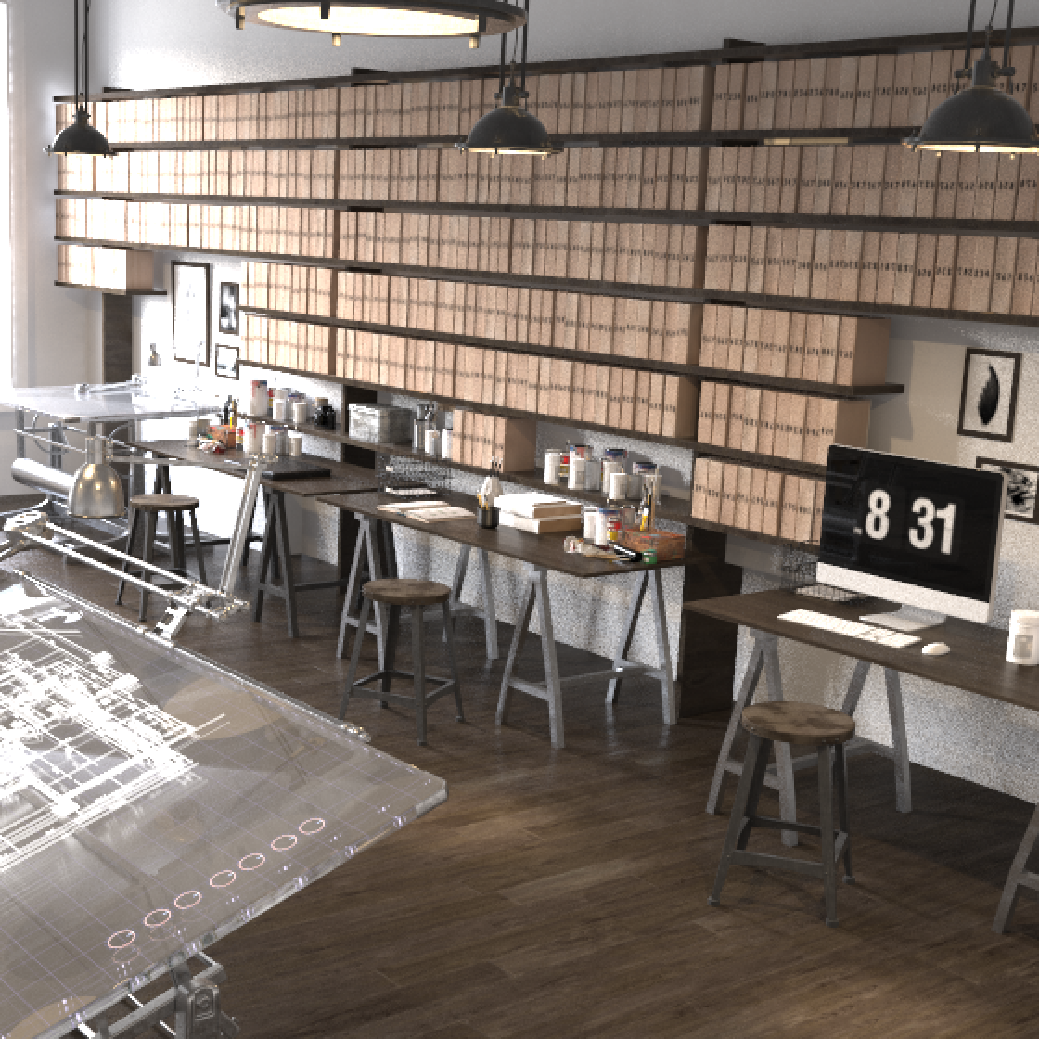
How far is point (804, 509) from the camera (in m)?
5.668
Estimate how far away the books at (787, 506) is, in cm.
575.7
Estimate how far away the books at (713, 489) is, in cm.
602.6
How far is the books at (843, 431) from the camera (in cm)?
553.9
